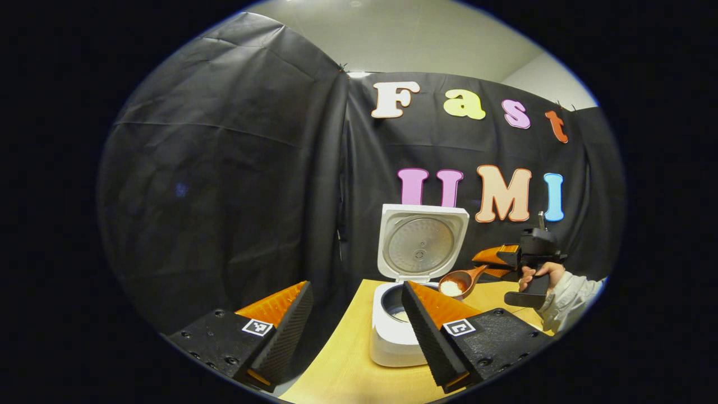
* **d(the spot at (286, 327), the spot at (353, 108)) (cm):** 109.6
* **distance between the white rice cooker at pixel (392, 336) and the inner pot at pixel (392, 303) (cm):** 20.1
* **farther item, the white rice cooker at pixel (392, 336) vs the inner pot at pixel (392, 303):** inner pot
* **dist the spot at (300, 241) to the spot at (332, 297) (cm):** 47.9
